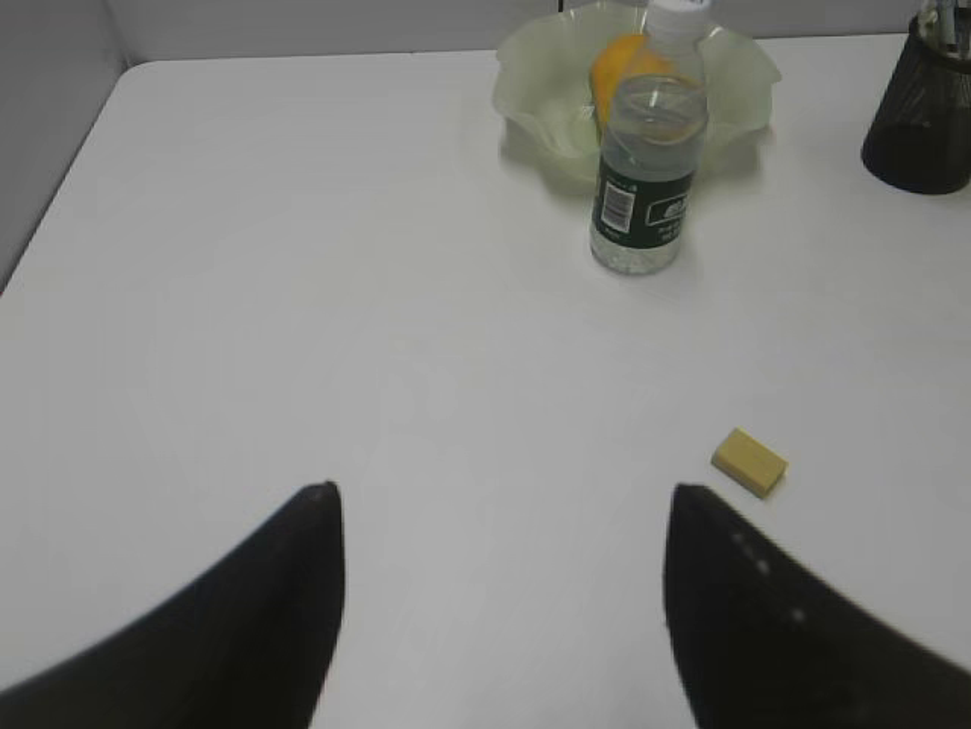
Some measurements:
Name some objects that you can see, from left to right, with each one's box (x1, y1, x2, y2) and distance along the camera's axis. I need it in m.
1. pale green bowl: [493, 0, 781, 182]; 0.597 m
2. clear plastic water bottle: [590, 0, 710, 273]; 0.415 m
3. orange fruit: [590, 33, 674, 129]; 0.566 m
4. small yellow block: [712, 428, 787, 498]; 0.381 m
5. black mesh cup: [862, 9, 971, 194]; 0.520 m

